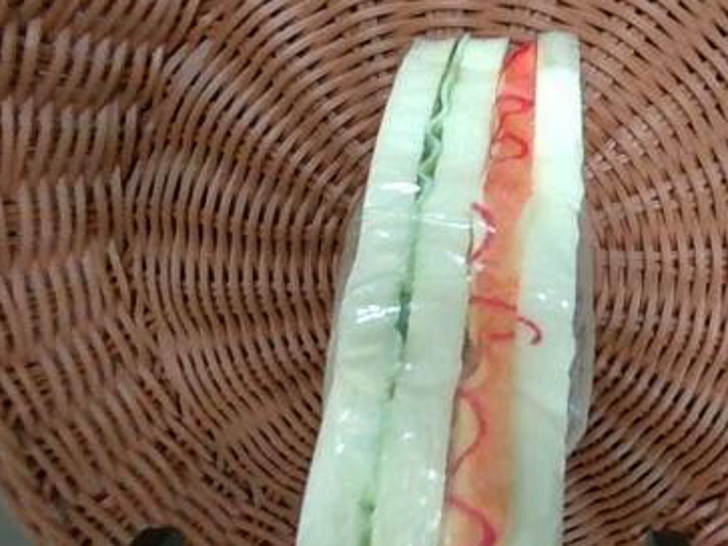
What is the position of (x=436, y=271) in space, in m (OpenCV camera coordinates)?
(0.016, 0.000, 0.168)

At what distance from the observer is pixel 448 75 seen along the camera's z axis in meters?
0.198

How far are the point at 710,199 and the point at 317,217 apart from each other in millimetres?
118

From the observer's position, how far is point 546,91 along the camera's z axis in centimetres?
18.9

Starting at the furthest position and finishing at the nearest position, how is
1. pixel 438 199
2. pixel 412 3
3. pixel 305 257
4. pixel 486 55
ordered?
pixel 305 257 → pixel 412 3 → pixel 486 55 → pixel 438 199

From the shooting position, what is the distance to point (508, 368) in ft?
0.513

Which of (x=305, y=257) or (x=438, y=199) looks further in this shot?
(x=305, y=257)

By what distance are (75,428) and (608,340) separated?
6.55 inches

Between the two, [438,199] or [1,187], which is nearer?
[438,199]

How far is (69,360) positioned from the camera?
251mm

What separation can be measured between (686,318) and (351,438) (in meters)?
0.126

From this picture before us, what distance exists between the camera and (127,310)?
10.43 inches

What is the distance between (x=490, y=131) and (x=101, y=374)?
15.0 cm

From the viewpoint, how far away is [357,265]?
174 mm

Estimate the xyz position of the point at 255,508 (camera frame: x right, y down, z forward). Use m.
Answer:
(-0.036, 0.080, 0.269)

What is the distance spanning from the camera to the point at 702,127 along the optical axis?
21.4cm

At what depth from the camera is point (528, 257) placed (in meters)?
0.167

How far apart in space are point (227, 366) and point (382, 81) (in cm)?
10.4

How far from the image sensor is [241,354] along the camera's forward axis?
0.856ft

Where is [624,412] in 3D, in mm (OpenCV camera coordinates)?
(83, 45, 239)

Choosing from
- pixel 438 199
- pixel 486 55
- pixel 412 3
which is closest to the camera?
pixel 438 199

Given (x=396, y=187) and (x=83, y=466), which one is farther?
(x=83, y=466)
